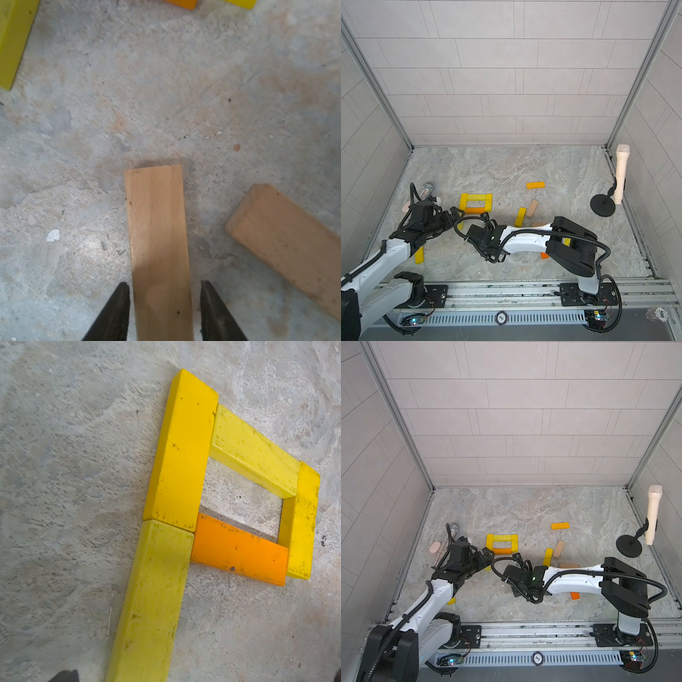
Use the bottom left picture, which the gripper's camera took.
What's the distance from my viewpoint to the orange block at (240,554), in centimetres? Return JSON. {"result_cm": 16.6}
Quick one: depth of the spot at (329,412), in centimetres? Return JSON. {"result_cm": 26.1}
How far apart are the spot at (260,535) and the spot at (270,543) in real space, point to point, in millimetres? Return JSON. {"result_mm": 16}
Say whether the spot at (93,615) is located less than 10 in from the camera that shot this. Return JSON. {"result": true}
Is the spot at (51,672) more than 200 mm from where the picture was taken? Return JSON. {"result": false}
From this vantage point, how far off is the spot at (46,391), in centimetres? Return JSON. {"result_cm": 13.9}
